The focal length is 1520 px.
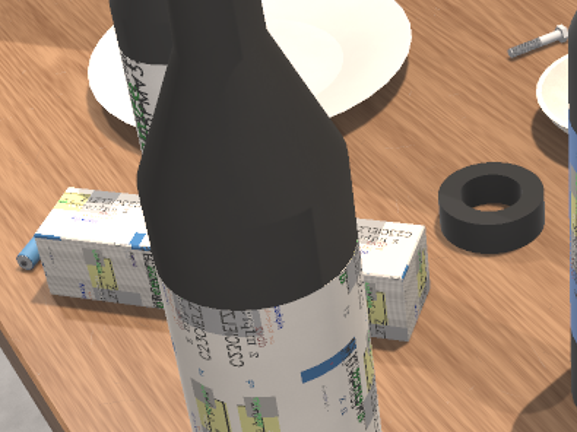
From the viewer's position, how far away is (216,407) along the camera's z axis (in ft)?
1.871

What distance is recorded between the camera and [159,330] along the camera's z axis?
763 millimetres

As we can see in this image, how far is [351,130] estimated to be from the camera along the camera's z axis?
2.905 feet

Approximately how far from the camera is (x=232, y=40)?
495mm

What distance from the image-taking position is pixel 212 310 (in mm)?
537

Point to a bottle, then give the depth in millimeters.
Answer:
(256,251), 518 millimeters

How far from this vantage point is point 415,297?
736 mm

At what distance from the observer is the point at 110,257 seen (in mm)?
765

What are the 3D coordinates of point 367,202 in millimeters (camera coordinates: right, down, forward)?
(43, -8, 828)

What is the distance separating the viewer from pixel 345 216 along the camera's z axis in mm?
537

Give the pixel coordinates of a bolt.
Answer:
(541, 41)
